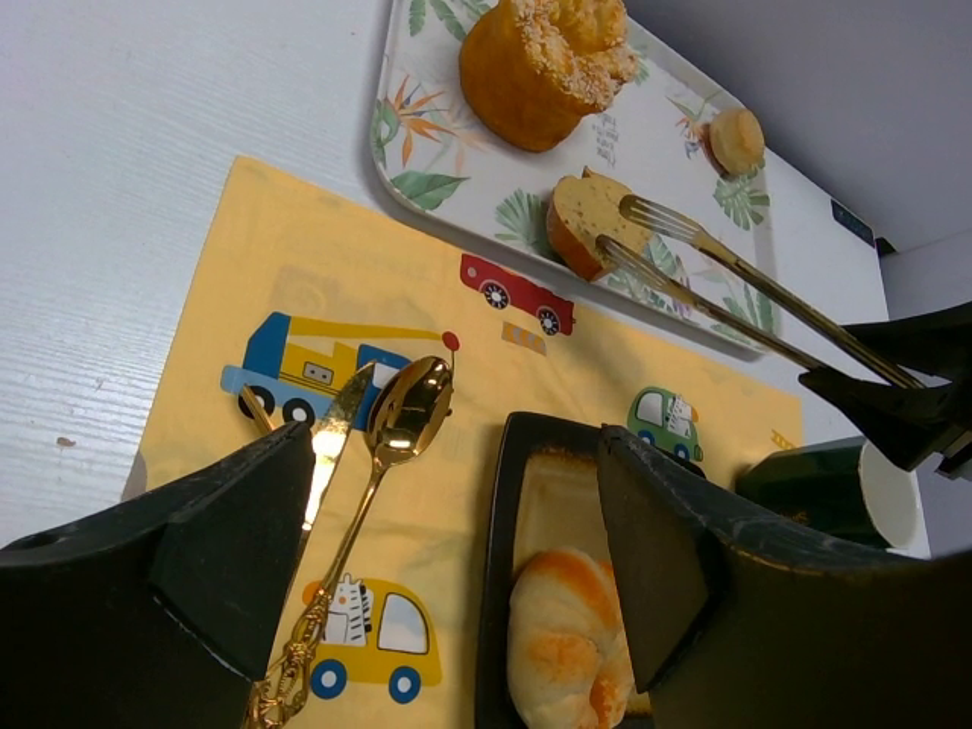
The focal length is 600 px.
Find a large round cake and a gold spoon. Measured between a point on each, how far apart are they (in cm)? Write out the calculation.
Large round cake: at (539, 61), depth ≈ 39.0 cm
Gold spoon: at (388, 442), depth ≈ 33.2 cm
Offset in the image plane ≈ 26.0 cm
Depth offset = 39.0 - 33.2 = 5.8 cm
Distance = √(offset in the image plane² + depth offset²) = √(26.0² + 5.8²) = 26.6 cm
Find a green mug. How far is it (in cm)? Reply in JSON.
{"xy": [828, 486], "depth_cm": 43.7}
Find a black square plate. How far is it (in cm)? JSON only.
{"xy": [509, 501], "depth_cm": 35.7}
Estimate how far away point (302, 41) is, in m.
0.386
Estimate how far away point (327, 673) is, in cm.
29.8
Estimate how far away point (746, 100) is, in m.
0.686
